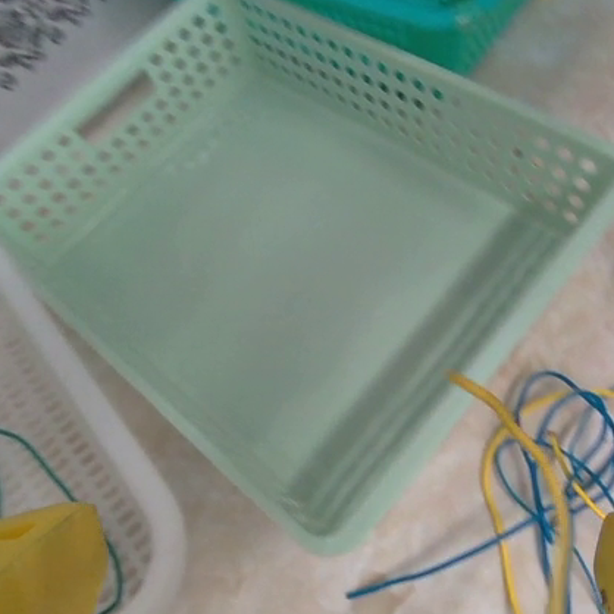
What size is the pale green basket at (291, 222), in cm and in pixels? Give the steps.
Actual size ≈ 25.0 cm
Edge pixels: (141, 391), (428, 65)
Size in the image = √((428 − 141)² + (391 − 65)²) = 434 px
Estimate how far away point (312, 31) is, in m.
0.394
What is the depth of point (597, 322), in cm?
34.8
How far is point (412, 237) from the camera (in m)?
0.392
